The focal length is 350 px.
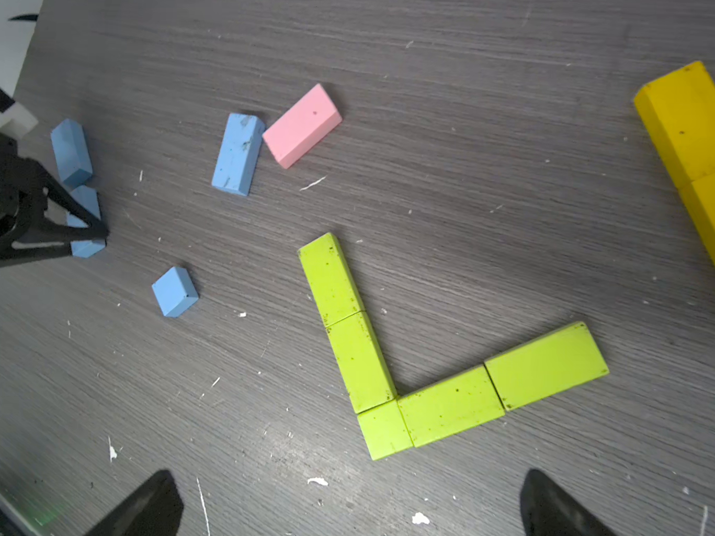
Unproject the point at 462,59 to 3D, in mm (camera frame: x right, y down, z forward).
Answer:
(77, -143, 266)

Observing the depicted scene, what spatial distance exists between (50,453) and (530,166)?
19.60 inches

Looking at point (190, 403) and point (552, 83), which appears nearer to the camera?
point (552, 83)

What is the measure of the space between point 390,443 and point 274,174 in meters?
0.219

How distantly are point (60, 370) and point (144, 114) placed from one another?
261mm

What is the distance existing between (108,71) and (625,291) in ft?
1.706

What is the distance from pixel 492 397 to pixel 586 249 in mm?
105

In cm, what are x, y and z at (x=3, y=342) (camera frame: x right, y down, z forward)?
(-40.0, 7.9, 39.3)

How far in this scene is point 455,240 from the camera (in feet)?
0.812

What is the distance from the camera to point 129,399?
1.059ft

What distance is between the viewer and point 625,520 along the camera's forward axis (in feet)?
0.635

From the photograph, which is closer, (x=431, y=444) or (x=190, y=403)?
(x=431, y=444)

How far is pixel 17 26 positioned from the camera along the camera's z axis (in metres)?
0.467

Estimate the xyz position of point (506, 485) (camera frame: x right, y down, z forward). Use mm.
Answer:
(94, 128, 215)

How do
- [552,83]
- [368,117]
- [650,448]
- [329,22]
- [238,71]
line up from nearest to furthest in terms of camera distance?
[650,448], [552,83], [368,117], [329,22], [238,71]

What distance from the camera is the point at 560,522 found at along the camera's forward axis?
7.4 cm

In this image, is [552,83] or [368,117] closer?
[552,83]

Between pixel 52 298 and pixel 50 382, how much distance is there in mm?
82

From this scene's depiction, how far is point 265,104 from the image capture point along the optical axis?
32.0 centimetres

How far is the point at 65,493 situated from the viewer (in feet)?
1.087

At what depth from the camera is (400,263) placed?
258mm

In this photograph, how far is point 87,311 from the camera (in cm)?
35.7

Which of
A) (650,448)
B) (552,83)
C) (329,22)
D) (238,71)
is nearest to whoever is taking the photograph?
(650,448)
